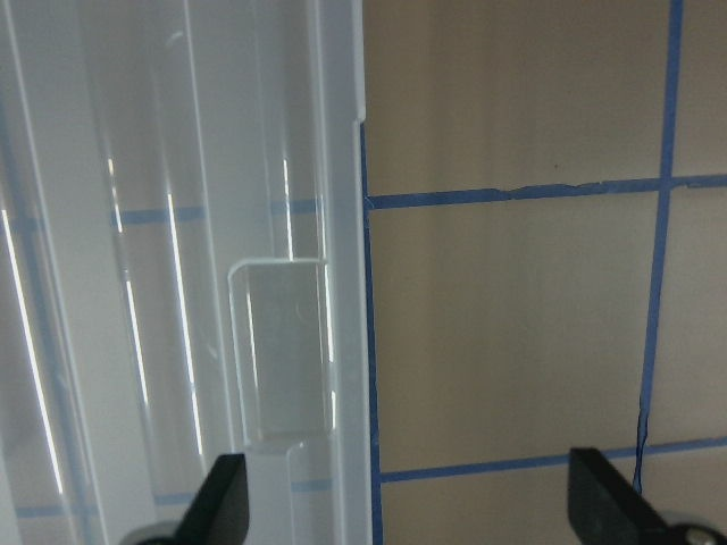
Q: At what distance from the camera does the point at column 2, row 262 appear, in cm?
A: 38 centimeters.
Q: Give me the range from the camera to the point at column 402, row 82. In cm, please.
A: 38 centimeters.
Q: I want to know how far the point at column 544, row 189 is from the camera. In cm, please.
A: 41 centimeters.
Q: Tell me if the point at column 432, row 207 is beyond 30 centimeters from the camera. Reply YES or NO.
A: YES.
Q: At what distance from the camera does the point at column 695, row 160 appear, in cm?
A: 41 centimeters.
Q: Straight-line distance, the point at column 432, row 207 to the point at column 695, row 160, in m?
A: 0.21 meters.
